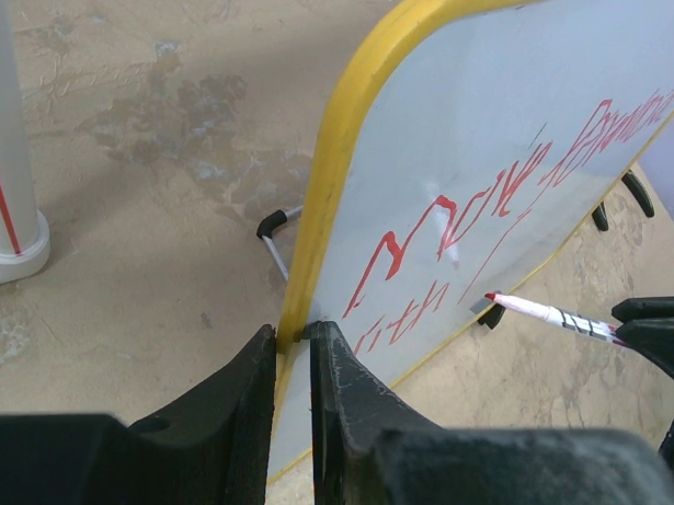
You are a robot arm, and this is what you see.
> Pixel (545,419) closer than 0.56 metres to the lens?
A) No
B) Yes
B
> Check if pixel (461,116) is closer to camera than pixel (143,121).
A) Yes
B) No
A
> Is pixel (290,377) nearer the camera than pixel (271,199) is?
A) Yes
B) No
A
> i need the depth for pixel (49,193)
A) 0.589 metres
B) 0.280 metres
B
